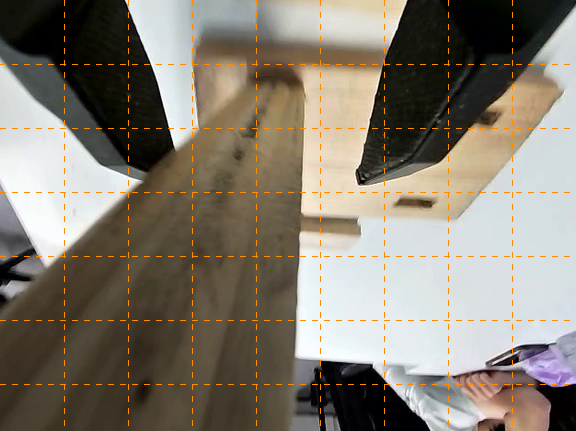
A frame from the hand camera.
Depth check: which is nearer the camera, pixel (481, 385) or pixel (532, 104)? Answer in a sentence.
That would be pixel (532, 104).

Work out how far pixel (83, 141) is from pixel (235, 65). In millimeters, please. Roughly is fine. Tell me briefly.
About 115 mm, straight-line.

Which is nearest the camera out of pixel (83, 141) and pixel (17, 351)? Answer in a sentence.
Pixel (17, 351) is closer to the camera.

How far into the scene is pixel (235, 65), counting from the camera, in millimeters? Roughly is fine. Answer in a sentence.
The depth is 151 mm.

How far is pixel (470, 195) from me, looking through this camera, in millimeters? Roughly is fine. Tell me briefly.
228 mm or so.

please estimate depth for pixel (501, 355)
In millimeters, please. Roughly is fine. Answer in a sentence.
Its depth is about 736 mm.

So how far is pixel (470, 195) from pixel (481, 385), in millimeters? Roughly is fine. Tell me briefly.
859 mm

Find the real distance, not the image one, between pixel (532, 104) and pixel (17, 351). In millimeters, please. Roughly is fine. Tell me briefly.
approx 254 mm

